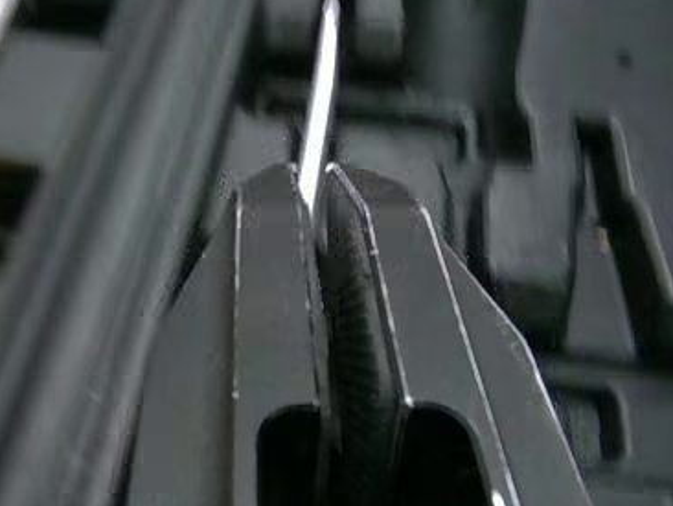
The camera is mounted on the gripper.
closer to viewer pixel x=449, y=216 vs pixel x=510, y=372:
pixel x=510, y=372
closer to viewer pixel x=574, y=232 vs pixel x=85, y=396:
pixel x=85, y=396
closer to viewer pixel x=37, y=240 vs pixel x=74, y=67:
pixel x=37, y=240
estimated depth of pixel x=657, y=267:
0.118 m
